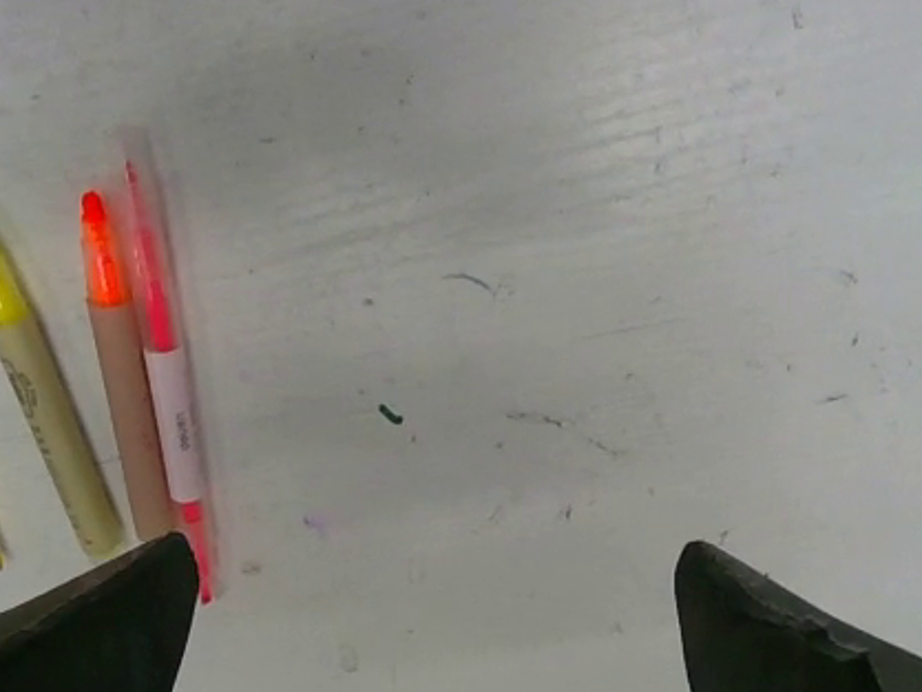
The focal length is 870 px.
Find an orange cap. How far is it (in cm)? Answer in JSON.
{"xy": [107, 288], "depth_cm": 20.4}
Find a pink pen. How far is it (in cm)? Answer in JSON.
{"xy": [166, 363], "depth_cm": 21.8}
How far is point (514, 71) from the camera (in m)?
0.187
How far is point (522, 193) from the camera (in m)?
0.204
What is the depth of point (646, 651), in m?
0.307
